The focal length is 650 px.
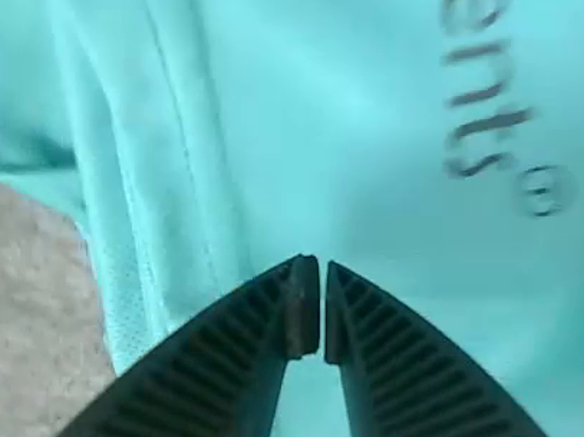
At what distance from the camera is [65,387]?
0.192 meters

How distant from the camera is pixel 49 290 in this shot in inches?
7.01

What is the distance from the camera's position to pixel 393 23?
0.137m

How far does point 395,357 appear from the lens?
4.03 inches

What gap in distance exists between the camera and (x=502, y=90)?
141 mm

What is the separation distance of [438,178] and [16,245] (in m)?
0.107

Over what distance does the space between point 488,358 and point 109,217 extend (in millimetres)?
94

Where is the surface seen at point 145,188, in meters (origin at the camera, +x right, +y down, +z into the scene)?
(-0.032, -0.007, 0.146)

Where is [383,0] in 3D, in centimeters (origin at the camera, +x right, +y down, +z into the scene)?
(2.0, -4.7, 13.5)

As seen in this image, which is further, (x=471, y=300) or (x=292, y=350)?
(x=471, y=300)

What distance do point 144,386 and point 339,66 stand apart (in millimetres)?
78

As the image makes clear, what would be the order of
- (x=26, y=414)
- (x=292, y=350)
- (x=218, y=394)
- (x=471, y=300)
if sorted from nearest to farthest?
1. (x=218, y=394)
2. (x=292, y=350)
3. (x=471, y=300)
4. (x=26, y=414)

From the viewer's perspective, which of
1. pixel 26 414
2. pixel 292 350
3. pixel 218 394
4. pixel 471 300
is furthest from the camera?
pixel 26 414

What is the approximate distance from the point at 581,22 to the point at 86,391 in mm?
161

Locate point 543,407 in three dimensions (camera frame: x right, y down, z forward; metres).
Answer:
(0.061, 0.046, 0.157)

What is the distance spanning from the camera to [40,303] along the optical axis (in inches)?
7.10

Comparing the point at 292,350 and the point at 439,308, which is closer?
the point at 292,350

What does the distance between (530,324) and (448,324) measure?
20 millimetres

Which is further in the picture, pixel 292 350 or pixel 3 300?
pixel 3 300

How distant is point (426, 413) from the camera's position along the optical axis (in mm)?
90

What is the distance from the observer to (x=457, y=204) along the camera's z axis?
148 millimetres

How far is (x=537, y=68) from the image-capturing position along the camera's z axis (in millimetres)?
139
